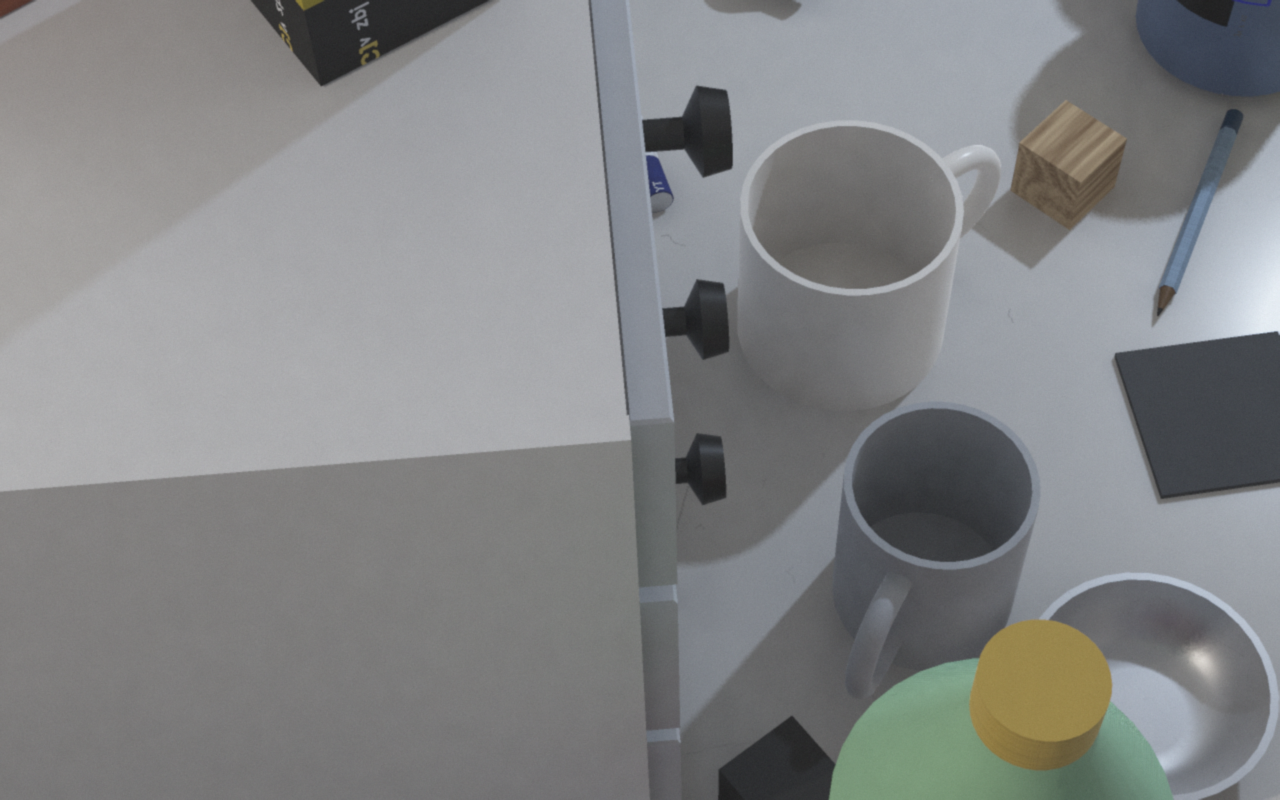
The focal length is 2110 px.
[request] Report the point-to-point distance between the mug near column 937, row 513 and the tile near column 1207, row 412. Use centimeters.
[reply] about 12.5cm
[request] How much distance separates the camera from the bowl near column 1180, row 674? Use centimeters.
[reply] about 80.7cm
[request] If I'm looking through this camera, how far away is the tile near column 1207, row 412? Use centimeters.
[reply] about 87.2cm
[request] Of the mug near column 937, row 513 and the surface at column 1056, row 62, which lies nearer to the camera?
[reply] the mug near column 937, row 513
[request] Depth of the surface at column 660, row 134 from the viewer? Use centimeters.
[reply] about 63.5cm
[request] How much depth separates the surface at column 501, row 189 from the surface at column 832, row 242? Use centimeters.
[reply] about 36.1cm
[request] What's the depth to the surface at column 1272, row 2? Use centimeters.
[reply] about 91.1cm
